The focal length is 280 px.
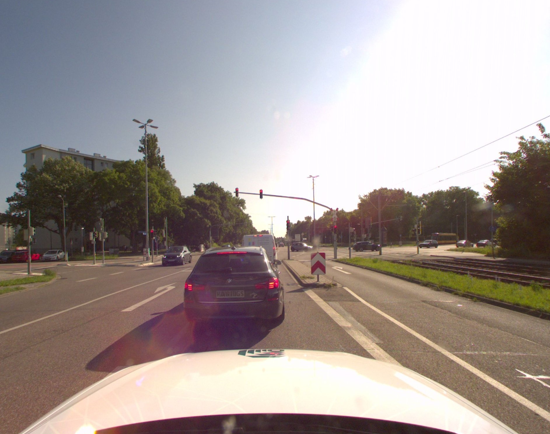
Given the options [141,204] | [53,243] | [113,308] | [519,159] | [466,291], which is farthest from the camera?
[53,243]

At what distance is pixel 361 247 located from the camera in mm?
47309

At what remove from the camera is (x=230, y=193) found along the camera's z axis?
69568 mm

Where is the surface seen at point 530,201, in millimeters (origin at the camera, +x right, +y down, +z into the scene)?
(21694, -1199, 25988)

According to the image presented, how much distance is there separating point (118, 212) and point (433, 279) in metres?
53.0

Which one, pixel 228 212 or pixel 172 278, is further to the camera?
pixel 228 212

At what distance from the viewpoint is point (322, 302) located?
23.3ft

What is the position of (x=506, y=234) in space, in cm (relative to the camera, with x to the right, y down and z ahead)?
(2289, 182, 2975)

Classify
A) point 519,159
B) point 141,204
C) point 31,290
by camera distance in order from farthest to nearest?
point 141,204, point 519,159, point 31,290

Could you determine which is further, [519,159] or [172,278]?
[519,159]

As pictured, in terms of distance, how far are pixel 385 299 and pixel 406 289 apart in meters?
1.93

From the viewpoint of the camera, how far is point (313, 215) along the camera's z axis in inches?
2204

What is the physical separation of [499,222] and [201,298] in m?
36.6

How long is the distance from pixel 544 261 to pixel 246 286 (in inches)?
1011

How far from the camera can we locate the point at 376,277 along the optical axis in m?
12.2

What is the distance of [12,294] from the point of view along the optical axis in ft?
31.4

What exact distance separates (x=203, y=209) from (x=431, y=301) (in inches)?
2165

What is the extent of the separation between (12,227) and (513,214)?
6953 centimetres

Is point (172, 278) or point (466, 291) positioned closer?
point (466, 291)

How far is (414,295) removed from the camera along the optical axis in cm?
823

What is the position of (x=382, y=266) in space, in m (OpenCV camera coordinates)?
(6.03, 2.84, 16.47)

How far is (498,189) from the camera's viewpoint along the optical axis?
27086 mm

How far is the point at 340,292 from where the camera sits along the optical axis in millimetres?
8278
